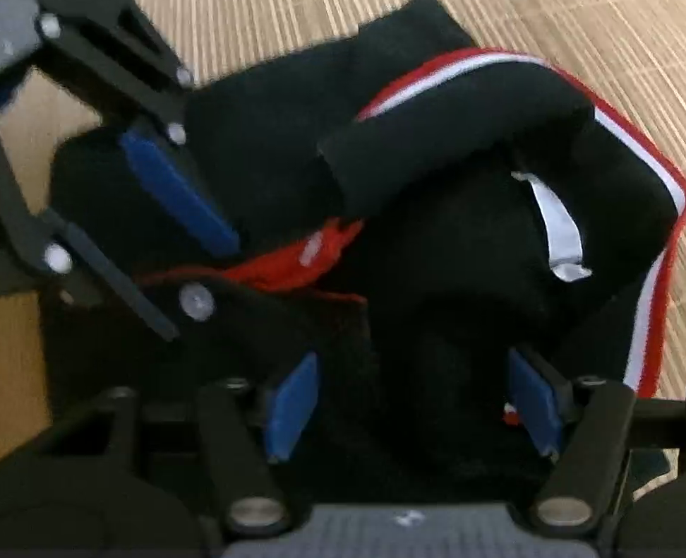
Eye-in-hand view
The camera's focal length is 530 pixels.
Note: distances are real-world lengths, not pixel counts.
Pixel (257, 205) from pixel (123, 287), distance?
~3.0 inches
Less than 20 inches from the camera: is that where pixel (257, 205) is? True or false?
true
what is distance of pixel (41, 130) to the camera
~10.9 inches
